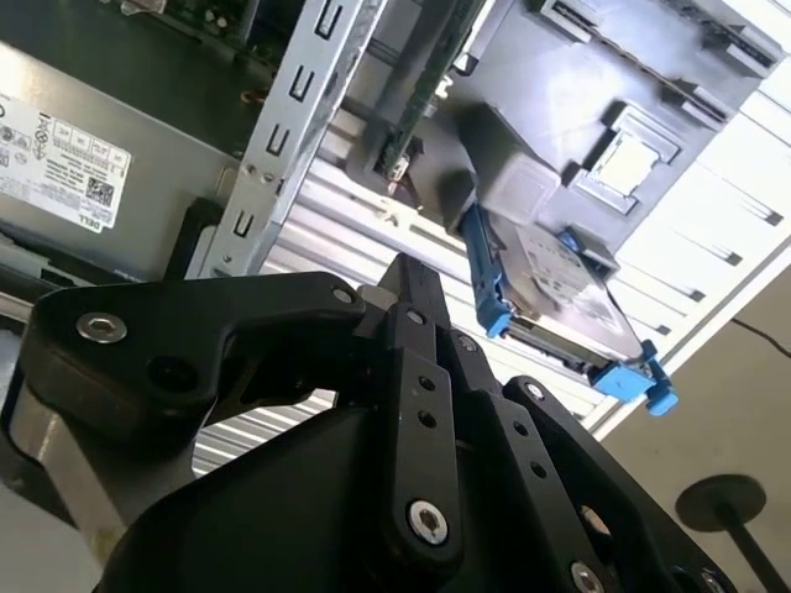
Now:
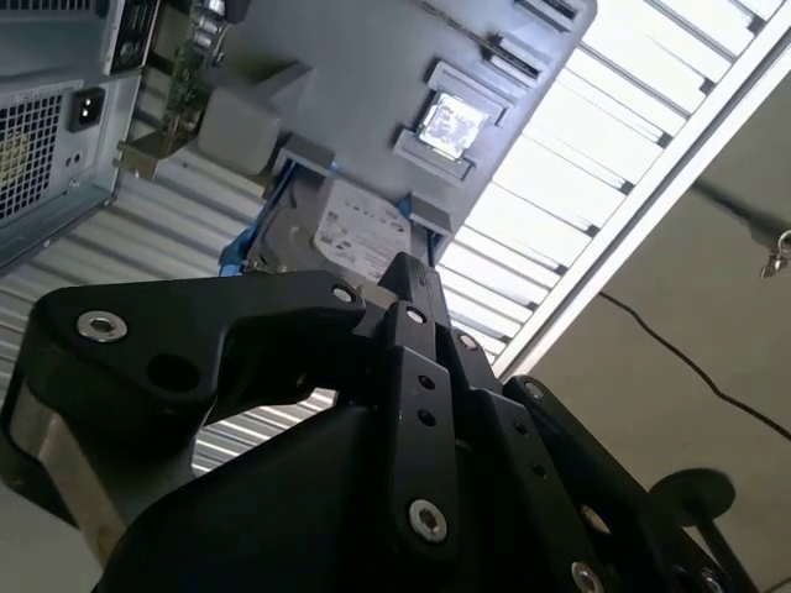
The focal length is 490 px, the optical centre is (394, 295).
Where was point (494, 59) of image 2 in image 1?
[685, 105]
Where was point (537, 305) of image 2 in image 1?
[668, 329]
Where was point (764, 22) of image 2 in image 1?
out of view
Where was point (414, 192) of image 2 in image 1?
[579, 226]
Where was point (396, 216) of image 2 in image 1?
[567, 251]
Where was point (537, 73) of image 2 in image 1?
[724, 117]
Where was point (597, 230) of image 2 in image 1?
[739, 259]
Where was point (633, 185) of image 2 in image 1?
[781, 217]
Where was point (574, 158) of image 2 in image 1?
[730, 194]
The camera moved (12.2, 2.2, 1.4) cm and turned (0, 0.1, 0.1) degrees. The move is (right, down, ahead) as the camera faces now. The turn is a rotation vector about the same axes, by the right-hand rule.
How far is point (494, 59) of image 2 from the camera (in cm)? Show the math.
Match in image 1: (685, 105)
Lens distortion: small
Corrected for the turn = (685, 105) rotated by (0, -0.1, -0.1) degrees = (684, 105)
Parallax in x = 684 - 494 = 190 px
Pixels from centre = 684 - 394 = 290 px
Depth = (focal length * move right - pixels from centre * move ahead) / parallax = (490 * 12.2 - 290 * 1.4) / 190 = (5978 - 406) / 190 = 5572 / 190 = 29.3 cm
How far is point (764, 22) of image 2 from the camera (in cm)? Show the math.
Match in image 1: out of view, so can't triangulate
Estimated depth ≈ 30.4 cm
